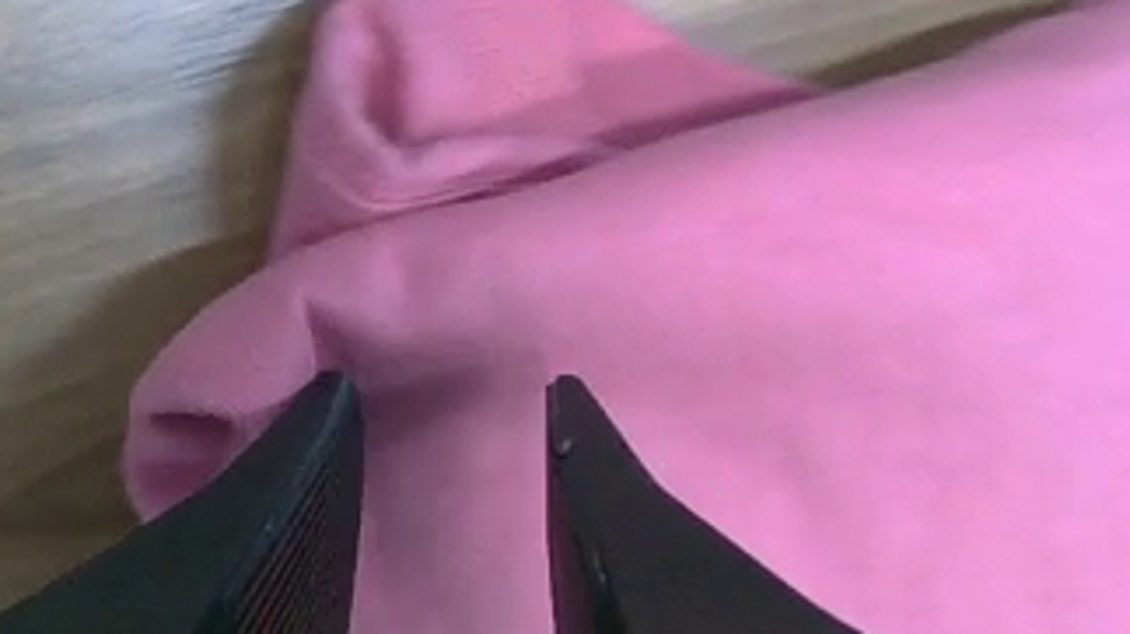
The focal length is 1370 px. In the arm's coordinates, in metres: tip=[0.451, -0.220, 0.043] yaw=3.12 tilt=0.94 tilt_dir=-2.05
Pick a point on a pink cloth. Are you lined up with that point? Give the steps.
Pink cloth: at (995, 338)
Going straight down, the gripper lands at: (412, 373)
Gap right in the picture ~ 0.095 m
Gap up in the picture ~ -0.004 m
Picture right, in the arm's axes = (cos(yaw), sin(yaw)) = (cos(3.12), sin(3.12)) = (-1.000, 0.022)
Picture up, in the arm's axes = (-sin(yaw), cos(yaw)) = (-0.022, -1.000)
Move = gap right * picture right + gap up * picture up = 0.095 * (-1.000, 0.022) + (-0.004) * (-0.022, -1.000) = (-0.095, 0.006) m
Target = tip + move = (0.451, -0.220) + (-0.095, 0.006) = (0.356, -0.214) m
Distance to move = sqrt((-0.095)**2 + 0.006**2) = 0.095 m
Lined up (within 0.02 m)? 0.095 >= 0.02, so no
